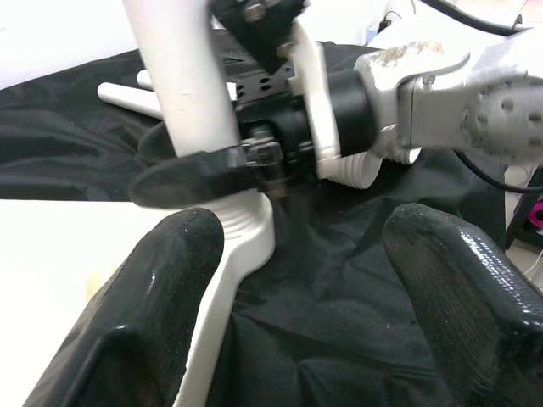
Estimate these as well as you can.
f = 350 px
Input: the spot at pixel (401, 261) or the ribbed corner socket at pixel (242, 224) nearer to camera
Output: The spot at pixel (401, 261), I think.
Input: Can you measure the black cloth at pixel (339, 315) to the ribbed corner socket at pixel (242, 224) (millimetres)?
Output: That's roughly 86 millimeters.
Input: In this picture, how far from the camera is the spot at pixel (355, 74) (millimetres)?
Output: The camera is 189 millimeters from the spot at pixel (355, 74).
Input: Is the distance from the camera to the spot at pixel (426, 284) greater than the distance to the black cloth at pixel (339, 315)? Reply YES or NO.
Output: NO
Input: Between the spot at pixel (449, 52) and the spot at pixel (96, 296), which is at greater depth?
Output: The spot at pixel (449, 52) lies farther out.
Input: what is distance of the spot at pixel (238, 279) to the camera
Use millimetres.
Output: 242 millimeters from the camera.
